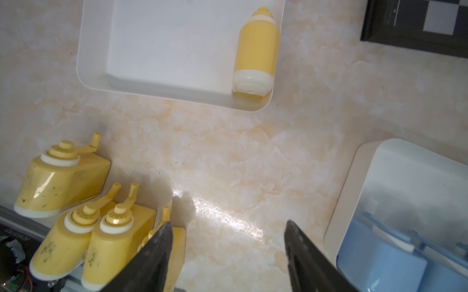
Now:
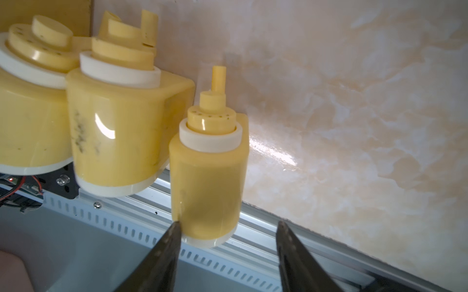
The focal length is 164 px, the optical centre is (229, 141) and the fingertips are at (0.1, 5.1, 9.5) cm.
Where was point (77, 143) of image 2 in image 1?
[89, 262]
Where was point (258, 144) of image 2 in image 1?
[193, 247]
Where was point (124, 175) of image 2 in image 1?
[107, 277]
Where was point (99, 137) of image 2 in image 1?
[100, 258]
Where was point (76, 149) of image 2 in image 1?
[87, 265]
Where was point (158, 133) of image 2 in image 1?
[128, 252]
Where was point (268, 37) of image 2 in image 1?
[193, 189]
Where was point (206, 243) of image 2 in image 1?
out of view
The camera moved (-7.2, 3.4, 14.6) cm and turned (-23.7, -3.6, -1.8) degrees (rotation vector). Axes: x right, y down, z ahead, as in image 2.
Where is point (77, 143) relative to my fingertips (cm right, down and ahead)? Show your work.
Same point in image 1: (89, 262)
Lens distortion: small, but non-square pixels can throw off triangulation
Depth by eye ≈ 8.0 cm
Right of the camera = (x - centre x) × depth / focal length = (77 - 229) × 8.0 / 164 = -7.4 cm
Down from the camera = (y - centre y) × depth / focal length = (143 - 141) × 8.0 / 164 = 0.1 cm
From the fingertips = (right, down, depth) - fingertips = (-7.4, 0.1, 8.0) - (0.1, 5.1, 9.5) = (-7.5, -5.0, -1.5) cm
Would the fingertips close on that exact spot? no
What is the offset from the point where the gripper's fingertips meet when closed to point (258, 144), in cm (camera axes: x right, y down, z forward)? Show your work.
Same point in image 1: (193, 247)
Lens distortion: small
Corrected for the turn = (193, 247) rotated by (23.7, 3.6, 1.8) degrees = (206, 166)
Shift in x = 206 - 258 = -52 px
Pixels from centre = 206 - 229 = -23 px
Depth = (focal length × move right - pixels from centre × move ahead) / shift = (164 × (-7.2) - (-23) × 14.6) / (-52) = (-1180.8 - (-335.8)) / (-52) = -845 / (-52) = 16.2 cm
Right of the camera = (x - centre x) × depth / focal length = (258 - 229) × 16.2 / 164 = 2.9 cm
Down from the camera = (y - centre y) × depth / focal length = (144 - 141) × 16.2 / 164 = 0.3 cm
From the fingertips = (right, down, depth) - fingertips = (2.9, 0.3, 16.2) - (0.1, 5.1, 9.5) = (2.8, -4.8, 6.7) cm
Would the fingertips close on that exact spot? no
